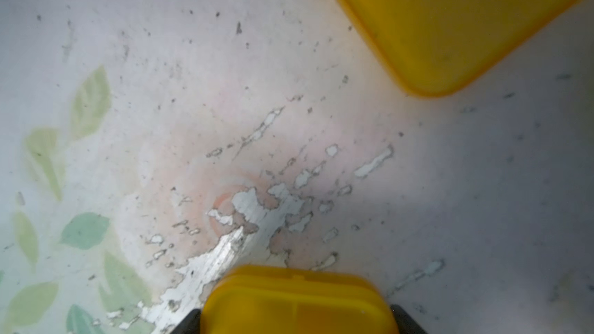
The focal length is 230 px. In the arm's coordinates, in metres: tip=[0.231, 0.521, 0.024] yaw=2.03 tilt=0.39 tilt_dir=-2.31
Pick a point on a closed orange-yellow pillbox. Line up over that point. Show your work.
Closed orange-yellow pillbox: at (299, 327)
Going straight down, the gripper lands at: (289, 315)
Offset right in the image ≈ 0.006 m
Offset up in the image ≈ 0.007 m, ignoring height (the point only appears below the landing spot because of the viewpoint)
Image right, in the arm's axes = (cos(yaw), sin(yaw)) = (cos(2.03), sin(2.03)) = (-0.443, 0.896)
Image up, in the arm's axes = (-sin(yaw), cos(yaw)) = (-0.896, -0.443)
Move = offset right × image right + offset up × image up = 0.006 × (-0.443, 0.896) + 0.007 × (-0.896, -0.443) = (-0.009, 0.002) m
New position = tip + move = (0.231, 0.521) + (-0.009, 0.002) = (0.222, 0.523) m
Distance to move = √((-0.009)² + 0.002²) = 0.009 m
Lined up to begin with (within 0.02 m)? 0.009 < 0.02, so yes
